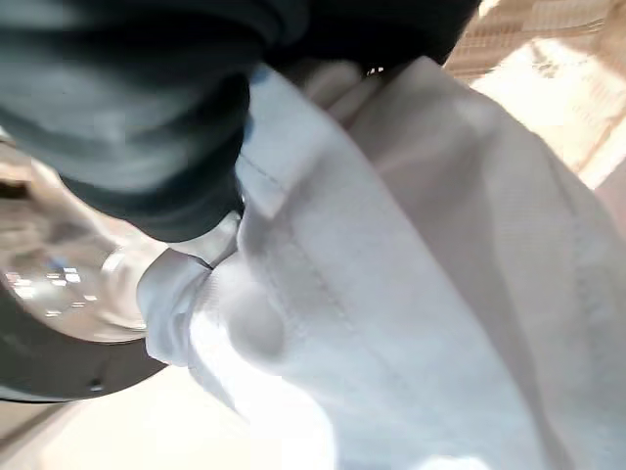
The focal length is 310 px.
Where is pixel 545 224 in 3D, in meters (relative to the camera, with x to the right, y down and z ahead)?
(0.075, -0.008, 0.094)

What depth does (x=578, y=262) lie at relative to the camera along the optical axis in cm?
9.5

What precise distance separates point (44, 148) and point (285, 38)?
59 mm

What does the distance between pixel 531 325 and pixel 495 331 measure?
0.56 inches

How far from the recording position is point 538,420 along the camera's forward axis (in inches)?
3.19

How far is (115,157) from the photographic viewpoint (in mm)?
72

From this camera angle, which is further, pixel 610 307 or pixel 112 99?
pixel 610 307

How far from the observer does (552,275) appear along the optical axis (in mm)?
94

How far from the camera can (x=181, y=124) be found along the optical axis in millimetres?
68

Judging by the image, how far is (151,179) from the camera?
0.077 metres

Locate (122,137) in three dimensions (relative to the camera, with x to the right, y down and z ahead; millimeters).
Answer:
(-38, -25, 68)

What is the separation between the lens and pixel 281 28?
63 millimetres

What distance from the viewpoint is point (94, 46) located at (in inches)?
1.98

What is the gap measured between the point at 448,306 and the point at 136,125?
0.277ft

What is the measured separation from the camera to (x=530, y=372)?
87mm

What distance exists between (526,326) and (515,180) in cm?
4.3

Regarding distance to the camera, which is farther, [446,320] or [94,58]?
[446,320]

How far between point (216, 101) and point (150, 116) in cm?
1.4

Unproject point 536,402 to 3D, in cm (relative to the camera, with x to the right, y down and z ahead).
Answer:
(6.6, 4.2, 8.5)

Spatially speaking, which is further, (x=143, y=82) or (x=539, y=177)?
(x=539, y=177)

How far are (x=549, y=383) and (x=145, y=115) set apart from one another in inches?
4.89
